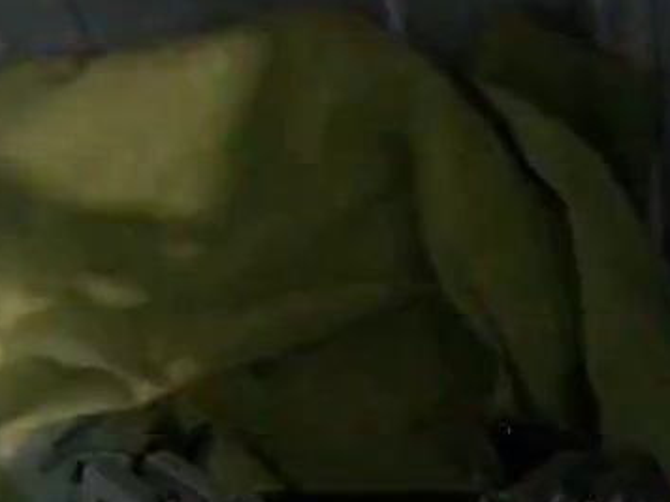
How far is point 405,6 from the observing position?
178 millimetres

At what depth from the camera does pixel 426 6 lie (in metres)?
0.178

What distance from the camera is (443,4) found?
0.582ft

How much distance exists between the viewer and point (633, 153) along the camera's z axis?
171 mm

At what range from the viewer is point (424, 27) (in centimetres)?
18.0

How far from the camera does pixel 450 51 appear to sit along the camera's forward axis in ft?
0.598

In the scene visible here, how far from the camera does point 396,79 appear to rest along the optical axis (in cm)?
17.4

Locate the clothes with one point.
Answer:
(283,249)

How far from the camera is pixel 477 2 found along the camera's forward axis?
0.177 metres
